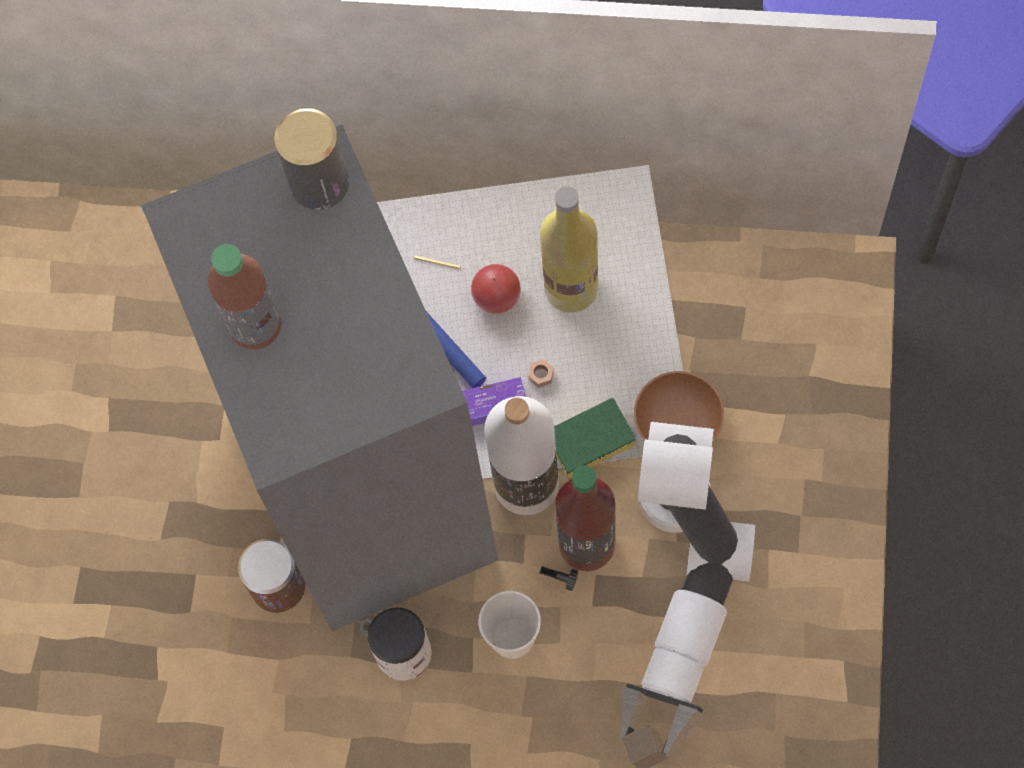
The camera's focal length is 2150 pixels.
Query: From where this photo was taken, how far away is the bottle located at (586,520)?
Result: It's roughly 8.8 feet from the lens.
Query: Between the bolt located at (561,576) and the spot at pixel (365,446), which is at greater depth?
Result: Looks like the bolt located at (561,576).
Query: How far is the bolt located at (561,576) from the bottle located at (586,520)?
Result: 0.6 feet
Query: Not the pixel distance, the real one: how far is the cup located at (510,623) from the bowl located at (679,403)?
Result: Just about 1.3 feet.
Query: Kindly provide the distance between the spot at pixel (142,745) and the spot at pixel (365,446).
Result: About 2.5 feet apart.
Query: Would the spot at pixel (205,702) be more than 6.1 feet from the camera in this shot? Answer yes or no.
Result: Yes.
